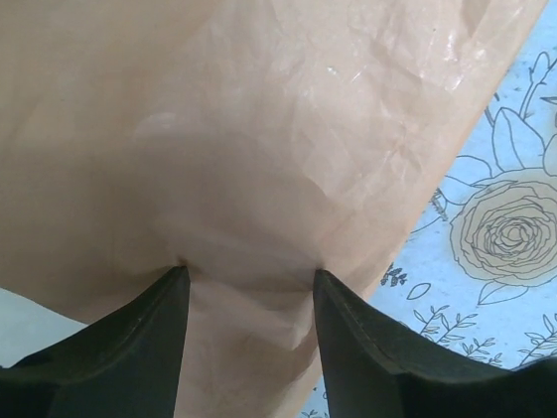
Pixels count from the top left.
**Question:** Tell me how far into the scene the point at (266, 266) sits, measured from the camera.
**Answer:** 145 millimetres

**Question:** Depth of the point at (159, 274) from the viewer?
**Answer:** 154 millimetres

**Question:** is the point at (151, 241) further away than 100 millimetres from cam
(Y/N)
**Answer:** Y

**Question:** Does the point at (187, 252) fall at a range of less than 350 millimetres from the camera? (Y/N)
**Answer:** Y

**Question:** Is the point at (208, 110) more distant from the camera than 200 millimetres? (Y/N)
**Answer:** N

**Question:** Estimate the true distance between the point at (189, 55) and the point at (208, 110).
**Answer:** 16 millimetres

